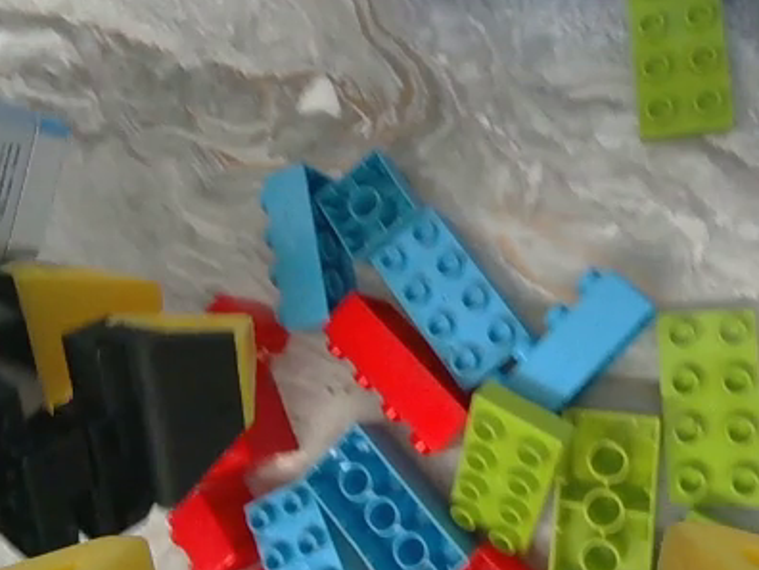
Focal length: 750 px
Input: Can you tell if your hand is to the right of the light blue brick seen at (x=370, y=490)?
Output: yes
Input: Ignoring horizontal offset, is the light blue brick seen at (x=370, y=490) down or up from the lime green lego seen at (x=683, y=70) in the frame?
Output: down
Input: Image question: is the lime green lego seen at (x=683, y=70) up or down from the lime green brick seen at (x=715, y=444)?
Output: up
